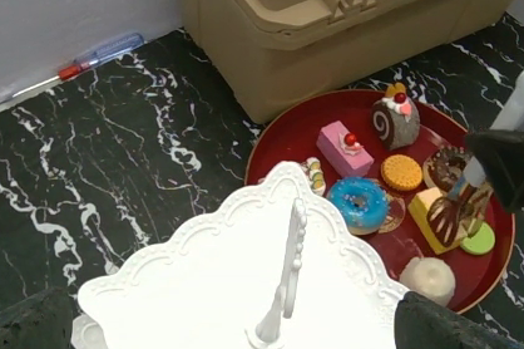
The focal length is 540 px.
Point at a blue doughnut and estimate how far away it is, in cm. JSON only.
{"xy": [357, 196], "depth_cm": 59.5}
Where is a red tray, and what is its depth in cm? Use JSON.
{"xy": [287, 138], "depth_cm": 64.9}
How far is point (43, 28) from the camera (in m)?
0.637
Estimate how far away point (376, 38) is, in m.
0.625
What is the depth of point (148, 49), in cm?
70.9
